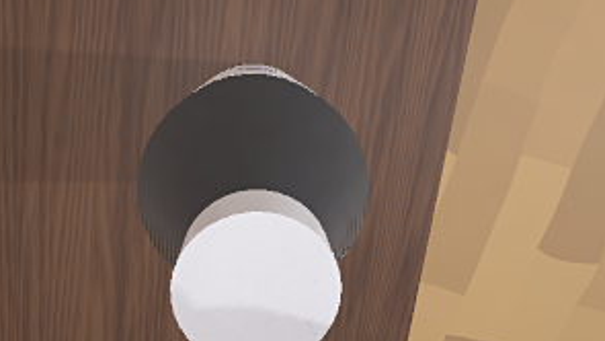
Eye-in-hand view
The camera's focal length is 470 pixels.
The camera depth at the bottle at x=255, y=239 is 3.2 in.
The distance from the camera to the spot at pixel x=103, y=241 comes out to 10.9 in.
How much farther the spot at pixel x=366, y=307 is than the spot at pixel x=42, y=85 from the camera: 2.2 in.
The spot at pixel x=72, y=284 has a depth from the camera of 11.1 in.
